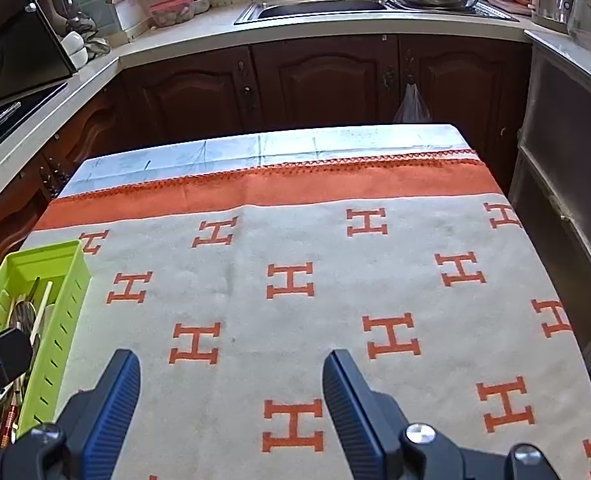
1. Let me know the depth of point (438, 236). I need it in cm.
approximately 40.5 centimetres
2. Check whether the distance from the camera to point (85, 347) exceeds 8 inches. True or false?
true
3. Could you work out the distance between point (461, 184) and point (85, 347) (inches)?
approximately 18.7 inches
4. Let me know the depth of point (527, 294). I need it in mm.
approximately 336 millimetres
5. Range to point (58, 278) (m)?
approximately 0.401 metres
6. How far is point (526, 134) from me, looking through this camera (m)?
approximately 0.896 metres
